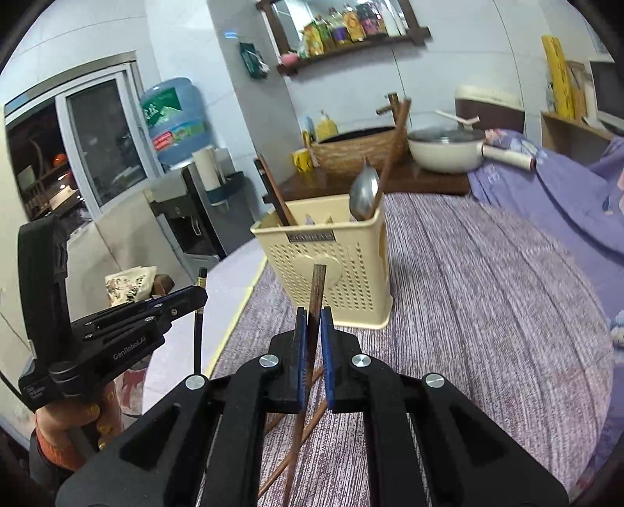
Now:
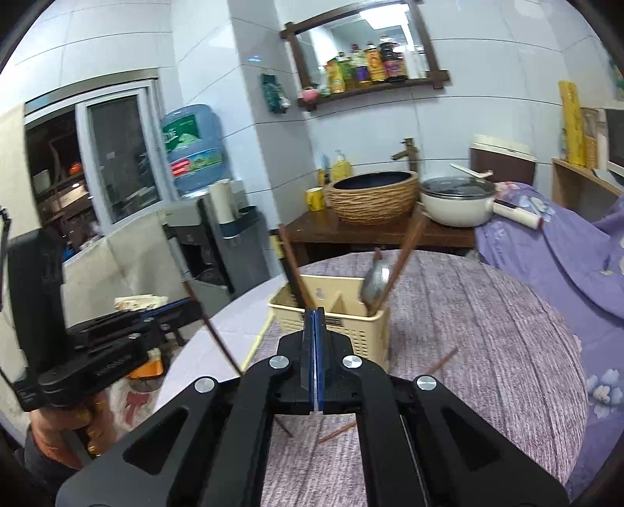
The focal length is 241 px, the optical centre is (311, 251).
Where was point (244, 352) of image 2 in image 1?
[235, 306]
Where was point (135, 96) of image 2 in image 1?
[114, 81]
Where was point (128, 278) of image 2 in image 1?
[119, 259]
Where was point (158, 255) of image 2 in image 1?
[147, 233]
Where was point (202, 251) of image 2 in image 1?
[192, 222]
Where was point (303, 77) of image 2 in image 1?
[282, 44]
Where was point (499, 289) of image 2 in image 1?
[499, 224]
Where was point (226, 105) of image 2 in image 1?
[205, 76]
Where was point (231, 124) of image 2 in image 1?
[211, 94]
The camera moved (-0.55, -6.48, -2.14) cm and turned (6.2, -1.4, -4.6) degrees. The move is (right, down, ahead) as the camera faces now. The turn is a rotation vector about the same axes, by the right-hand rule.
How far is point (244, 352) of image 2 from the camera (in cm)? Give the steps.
Same point in image 1: (235, 306)
Lens distortion: too large to triangulate
Depth ≈ 42.4 cm
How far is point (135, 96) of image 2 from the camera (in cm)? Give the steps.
Same point in image 1: (114, 81)
Lens distortion: too large to triangulate
Depth ≈ 80.9 cm
